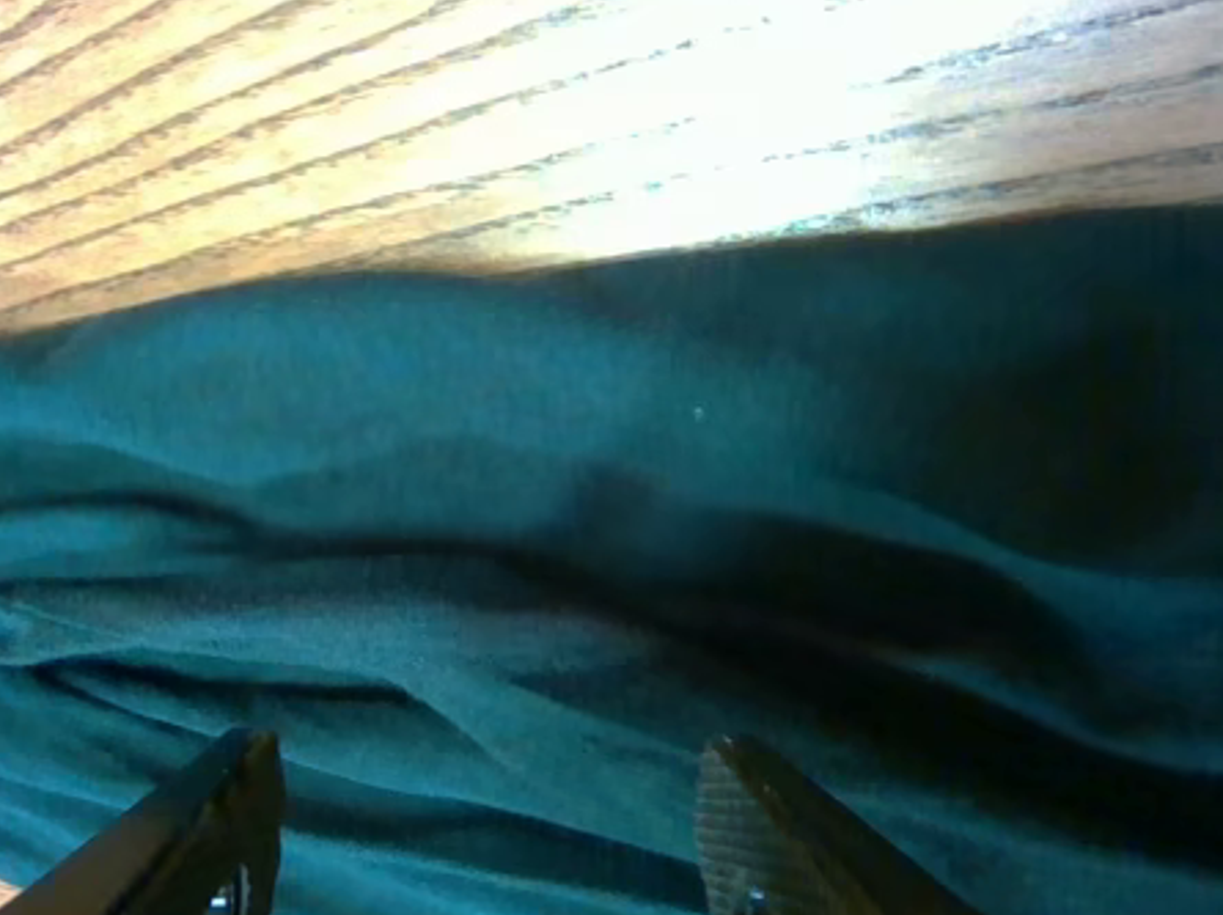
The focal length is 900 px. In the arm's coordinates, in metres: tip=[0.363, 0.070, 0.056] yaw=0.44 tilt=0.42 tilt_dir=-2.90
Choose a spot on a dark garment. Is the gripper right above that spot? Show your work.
Dark garment: at (900, 501)
Spot straight below the gripper: (638, 547)
Gap right in the image ≈ 0.038 m
Gap up in the image ≈ 0.015 m
Image right, in the arm's axes = (cos(yaw), sin(yaw)) = (cos(0.44), sin(0.44)) = (0.905, 0.426)
Image up, in the arm's axes = (-sin(yaw), cos(yaw)) = (-0.426, 0.905)
Move = gap right × image right + gap up × image up = 0.038 × (0.905, 0.426) + 0.015 × (-0.426, 0.905) = (0.028, 0.030) m
Target = tip + move = (0.363, 0.070) + (0.028, 0.030) = (0.391, 0.100) m
Distance to move = √(0.028² + 0.030²) = 0.041 m
Lined up (within 0.02 m)? 0.041 ≥ 0.02, so no
